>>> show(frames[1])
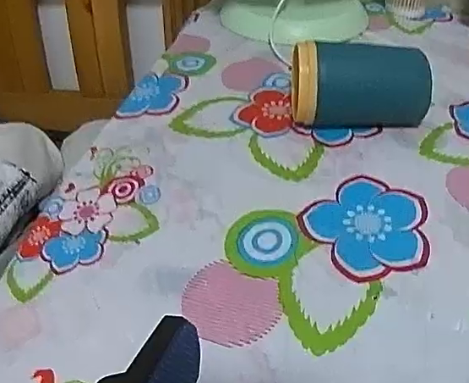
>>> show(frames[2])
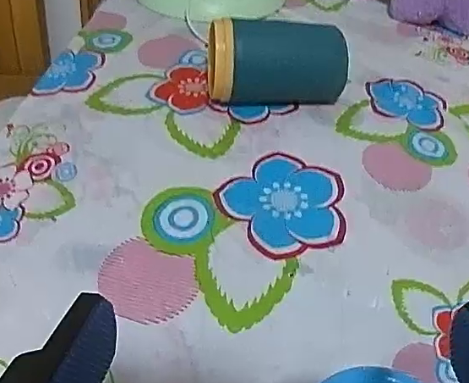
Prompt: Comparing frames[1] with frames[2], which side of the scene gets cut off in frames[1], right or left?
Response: right

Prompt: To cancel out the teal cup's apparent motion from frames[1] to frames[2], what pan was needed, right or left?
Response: left

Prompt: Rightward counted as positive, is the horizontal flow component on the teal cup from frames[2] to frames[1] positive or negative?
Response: positive

